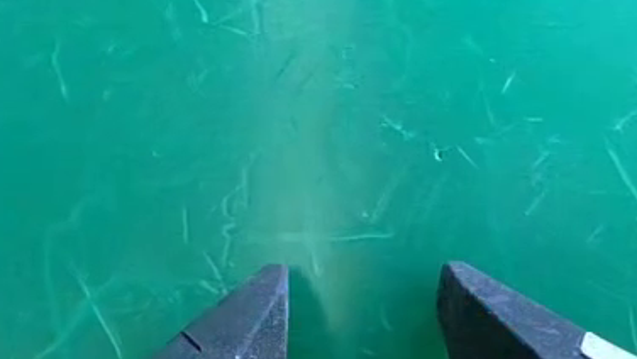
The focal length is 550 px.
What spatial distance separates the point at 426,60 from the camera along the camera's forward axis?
0.407 ft

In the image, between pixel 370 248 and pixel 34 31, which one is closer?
pixel 370 248

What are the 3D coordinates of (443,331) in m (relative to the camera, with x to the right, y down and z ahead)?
(0.025, 0.030, 0.107)

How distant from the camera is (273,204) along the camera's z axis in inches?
4.76

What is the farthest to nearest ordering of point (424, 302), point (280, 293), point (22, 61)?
point (22, 61)
point (424, 302)
point (280, 293)

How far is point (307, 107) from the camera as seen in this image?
0.12m

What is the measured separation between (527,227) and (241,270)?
6.1 cm

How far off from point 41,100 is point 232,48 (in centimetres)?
4.8

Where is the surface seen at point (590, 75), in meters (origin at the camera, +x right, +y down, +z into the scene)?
(0.059, -0.023, 0.119)

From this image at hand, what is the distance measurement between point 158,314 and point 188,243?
0.054ft

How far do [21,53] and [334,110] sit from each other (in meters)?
0.08

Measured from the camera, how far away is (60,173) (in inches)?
5.05

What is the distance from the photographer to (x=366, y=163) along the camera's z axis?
120 millimetres

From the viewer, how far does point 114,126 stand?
12.9cm

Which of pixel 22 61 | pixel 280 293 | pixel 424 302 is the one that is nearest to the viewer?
pixel 280 293

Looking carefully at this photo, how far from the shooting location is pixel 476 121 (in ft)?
0.39

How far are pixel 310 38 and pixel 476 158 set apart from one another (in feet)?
0.15

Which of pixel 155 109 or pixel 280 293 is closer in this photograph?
pixel 280 293

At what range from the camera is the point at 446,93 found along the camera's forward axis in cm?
12.2

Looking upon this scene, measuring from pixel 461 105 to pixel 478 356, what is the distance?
5.6 cm

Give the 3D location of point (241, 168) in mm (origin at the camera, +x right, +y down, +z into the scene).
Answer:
(-17, -2, 123)

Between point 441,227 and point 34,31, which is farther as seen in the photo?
point 34,31

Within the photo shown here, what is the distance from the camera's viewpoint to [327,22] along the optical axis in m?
0.13
